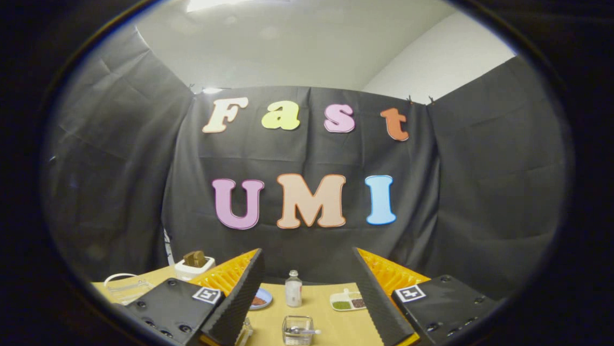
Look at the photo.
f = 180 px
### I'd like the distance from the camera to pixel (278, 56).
about 75.0 inches

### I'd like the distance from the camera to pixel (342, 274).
about 29.9 inches

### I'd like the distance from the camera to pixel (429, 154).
about 37.7 inches

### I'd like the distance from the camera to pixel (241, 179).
about 36.0 inches

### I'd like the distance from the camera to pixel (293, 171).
about 36.7 inches

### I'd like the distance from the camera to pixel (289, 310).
about 17.8 inches

